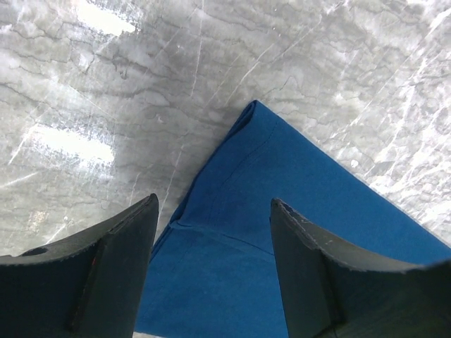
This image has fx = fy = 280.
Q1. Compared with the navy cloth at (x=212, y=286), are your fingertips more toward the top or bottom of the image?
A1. top

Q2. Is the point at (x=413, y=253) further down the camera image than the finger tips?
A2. yes

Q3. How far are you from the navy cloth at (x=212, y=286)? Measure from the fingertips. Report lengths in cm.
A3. 12.4cm

